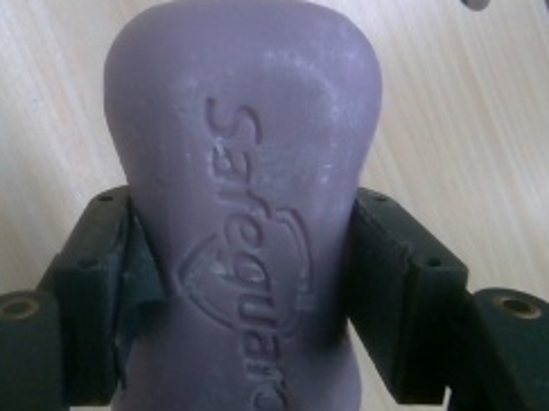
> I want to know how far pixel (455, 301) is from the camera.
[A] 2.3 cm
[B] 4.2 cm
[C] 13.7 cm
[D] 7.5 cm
D
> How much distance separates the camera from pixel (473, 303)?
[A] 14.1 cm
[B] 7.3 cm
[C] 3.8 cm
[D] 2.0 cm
B
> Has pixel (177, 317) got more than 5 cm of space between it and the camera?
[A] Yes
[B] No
A
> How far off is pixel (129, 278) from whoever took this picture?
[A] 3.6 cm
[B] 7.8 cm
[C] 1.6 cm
B
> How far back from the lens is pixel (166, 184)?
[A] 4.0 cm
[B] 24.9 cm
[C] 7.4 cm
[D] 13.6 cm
C
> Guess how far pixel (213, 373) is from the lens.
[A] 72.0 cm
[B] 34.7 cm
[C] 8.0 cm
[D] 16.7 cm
C
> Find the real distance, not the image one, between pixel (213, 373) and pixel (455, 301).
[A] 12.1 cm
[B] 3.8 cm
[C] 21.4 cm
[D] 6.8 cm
B
